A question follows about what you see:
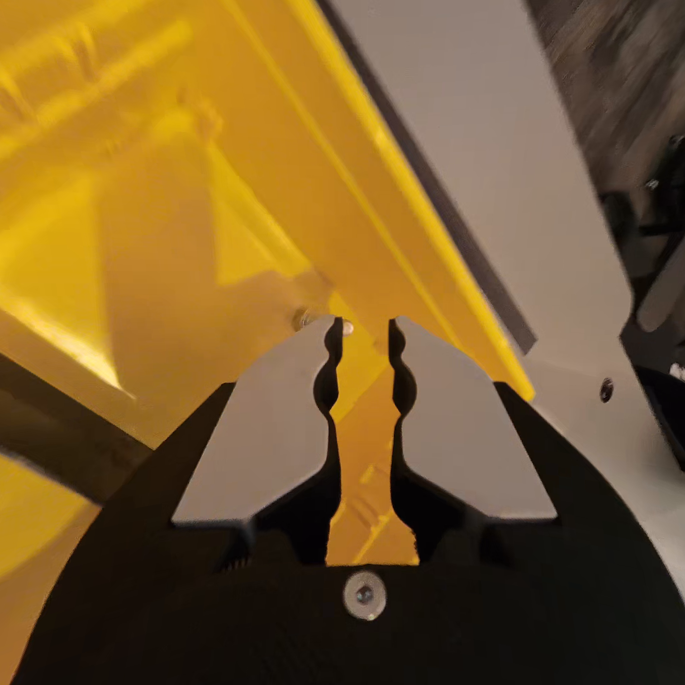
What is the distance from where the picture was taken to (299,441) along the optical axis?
0.080 m

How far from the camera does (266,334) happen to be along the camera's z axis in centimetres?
21.5

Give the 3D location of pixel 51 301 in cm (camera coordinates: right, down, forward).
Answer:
(-12.6, -1.8, 17.0)

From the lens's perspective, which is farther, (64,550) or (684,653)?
(64,550)

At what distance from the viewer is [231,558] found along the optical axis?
0.062 m

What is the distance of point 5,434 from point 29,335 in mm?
67

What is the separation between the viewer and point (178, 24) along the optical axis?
0.125 m

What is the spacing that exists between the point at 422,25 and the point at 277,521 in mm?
301

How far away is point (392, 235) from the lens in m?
0.153

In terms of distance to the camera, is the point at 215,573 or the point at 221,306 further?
the point at 221,306

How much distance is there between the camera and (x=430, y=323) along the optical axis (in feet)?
0.603

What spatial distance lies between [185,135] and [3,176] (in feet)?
0.253

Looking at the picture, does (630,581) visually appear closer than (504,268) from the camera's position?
Yes

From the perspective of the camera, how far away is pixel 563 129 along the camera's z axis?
0.316 metres

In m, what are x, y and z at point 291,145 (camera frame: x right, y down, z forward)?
(-0.020, -0.080, 0.150)

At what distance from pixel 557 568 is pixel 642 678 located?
0.015 metres

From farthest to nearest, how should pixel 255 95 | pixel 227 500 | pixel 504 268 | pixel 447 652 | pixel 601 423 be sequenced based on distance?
pixel 601 423 > pixel 504 268 > pixel 255 95 > pixel 227 500 > pixel 447 652

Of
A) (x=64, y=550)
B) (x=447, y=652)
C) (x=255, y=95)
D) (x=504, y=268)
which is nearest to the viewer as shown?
(x=447, y=652)

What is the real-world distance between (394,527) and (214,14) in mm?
210

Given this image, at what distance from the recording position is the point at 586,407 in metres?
0.456

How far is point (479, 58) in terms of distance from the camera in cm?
26.0

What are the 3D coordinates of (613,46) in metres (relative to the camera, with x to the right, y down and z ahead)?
(1.154, -1.255, 1.451)

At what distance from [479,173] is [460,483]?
276 mm
